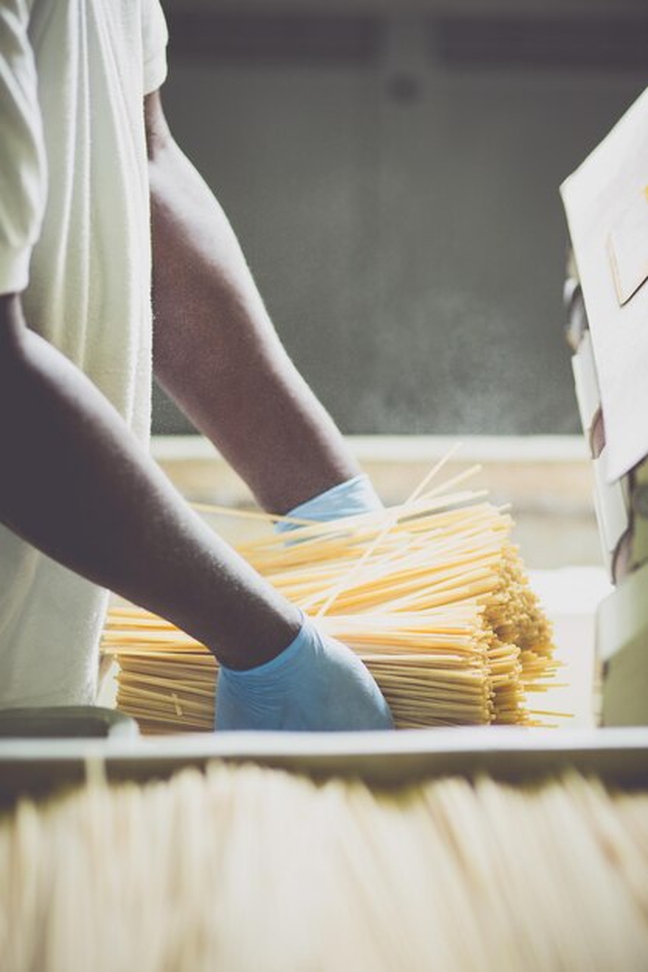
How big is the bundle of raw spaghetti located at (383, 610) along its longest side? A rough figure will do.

0.26 meters

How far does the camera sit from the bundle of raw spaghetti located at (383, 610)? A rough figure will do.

0.97 meters

